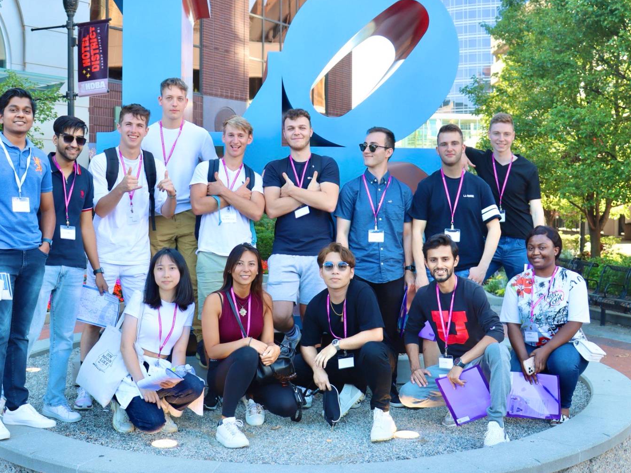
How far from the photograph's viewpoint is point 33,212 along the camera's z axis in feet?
13.3

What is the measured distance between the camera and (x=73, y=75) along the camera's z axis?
997 cm

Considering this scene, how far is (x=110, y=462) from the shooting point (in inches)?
131

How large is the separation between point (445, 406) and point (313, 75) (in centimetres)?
345

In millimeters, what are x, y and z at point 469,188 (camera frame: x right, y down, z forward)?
(1195, -371, 5305)

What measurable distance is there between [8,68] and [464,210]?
15.3 metres

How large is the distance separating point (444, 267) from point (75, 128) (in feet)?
8.61

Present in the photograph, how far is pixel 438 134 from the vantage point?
18.0 ft

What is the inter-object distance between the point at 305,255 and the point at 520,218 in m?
1.88

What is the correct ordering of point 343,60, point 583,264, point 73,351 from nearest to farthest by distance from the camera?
point 73,351 → point 583,264 → point 343,60

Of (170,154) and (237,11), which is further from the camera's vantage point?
(237,11)

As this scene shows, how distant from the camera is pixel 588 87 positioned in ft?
43.0

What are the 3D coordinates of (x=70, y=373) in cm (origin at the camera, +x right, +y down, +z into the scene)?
(-224, 125, 611)

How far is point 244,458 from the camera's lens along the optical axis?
3970mm

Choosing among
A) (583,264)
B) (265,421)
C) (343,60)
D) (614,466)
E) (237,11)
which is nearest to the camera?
(614,466)

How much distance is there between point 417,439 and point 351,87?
28.7 m

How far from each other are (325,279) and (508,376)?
1.32 metres

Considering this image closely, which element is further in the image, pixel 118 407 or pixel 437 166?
pixel 437 166

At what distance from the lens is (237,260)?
4348 mm

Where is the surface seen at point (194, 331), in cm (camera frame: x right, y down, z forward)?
(-106, 83, 589)

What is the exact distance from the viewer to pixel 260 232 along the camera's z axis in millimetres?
16108

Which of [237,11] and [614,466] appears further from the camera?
[237,11]

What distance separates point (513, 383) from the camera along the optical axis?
4.64 meters
